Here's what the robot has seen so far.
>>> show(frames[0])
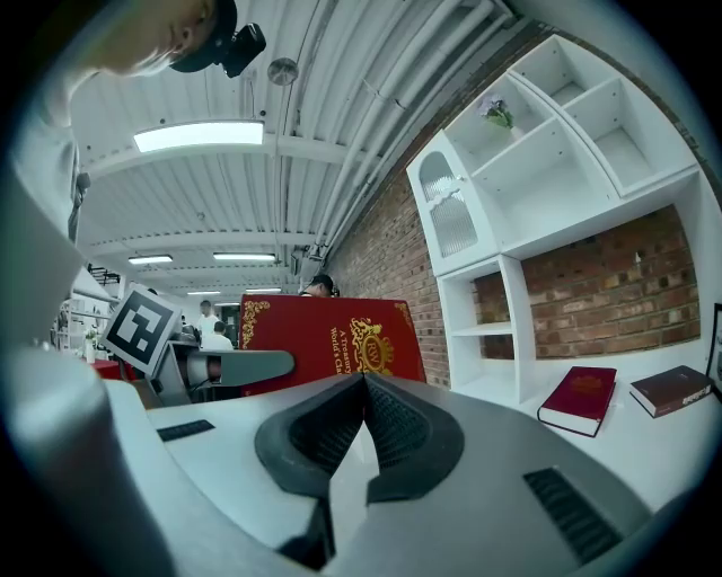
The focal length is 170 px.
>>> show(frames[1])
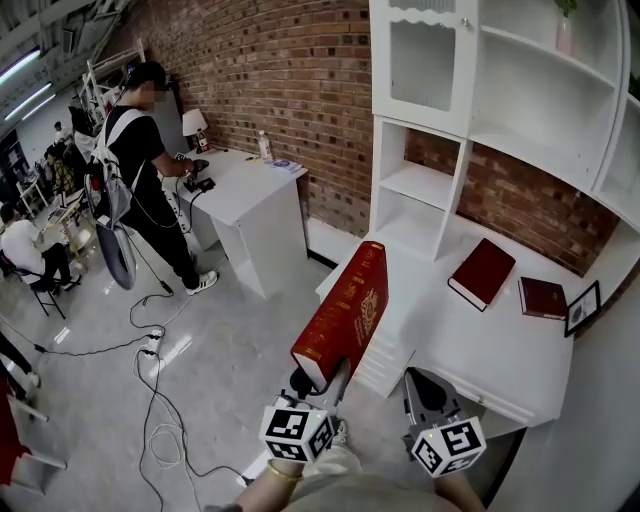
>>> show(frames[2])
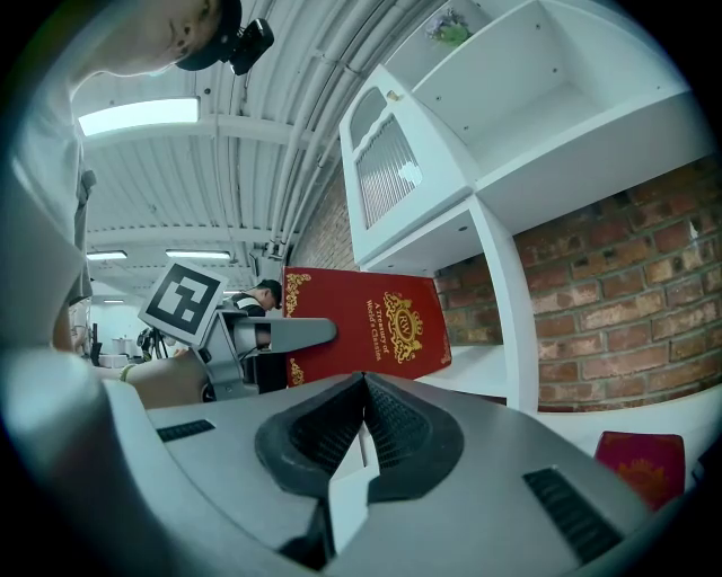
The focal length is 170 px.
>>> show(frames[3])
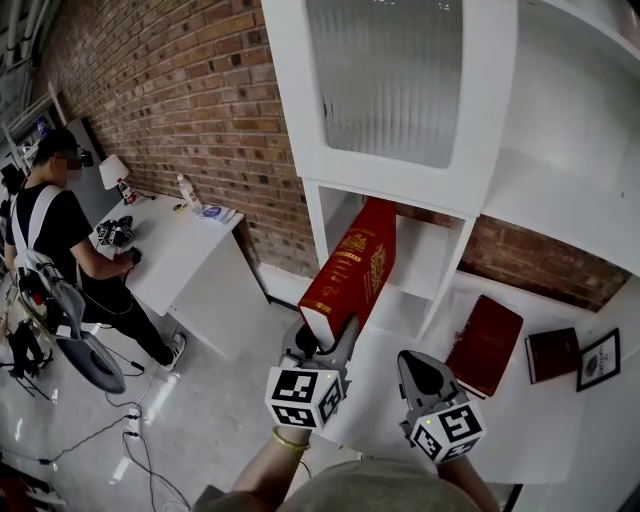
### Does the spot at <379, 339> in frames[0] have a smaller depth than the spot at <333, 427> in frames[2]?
No

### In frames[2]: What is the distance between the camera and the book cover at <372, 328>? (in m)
0.22

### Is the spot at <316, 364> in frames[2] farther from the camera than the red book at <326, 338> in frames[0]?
No

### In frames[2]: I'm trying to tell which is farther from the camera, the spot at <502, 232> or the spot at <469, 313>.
spot at <469, 313>

